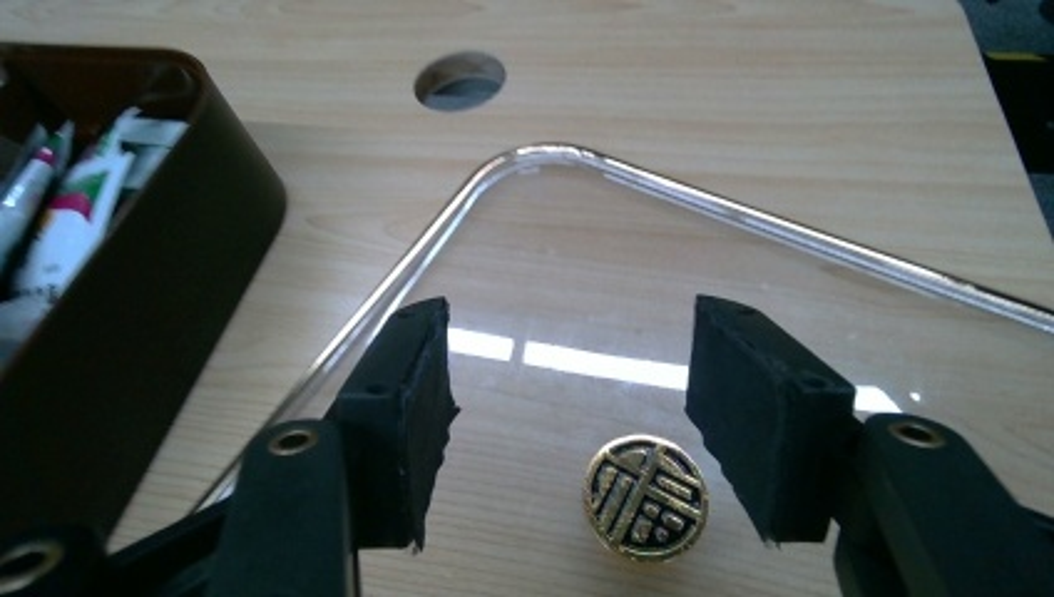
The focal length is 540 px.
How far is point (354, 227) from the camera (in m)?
0.243
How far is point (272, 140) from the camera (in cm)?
28.0
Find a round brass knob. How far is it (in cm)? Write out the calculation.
Location: (645, 493)
Endpoints: (646, 436), (646, 558)
Apparent size = 558 - 436 = 122 px
Physical size ≈ 3.2 cm
Distance = focal length * physical size / apparent size = 540 * 3.2 / 122 = 14.2 cm
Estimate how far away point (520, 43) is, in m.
0.298
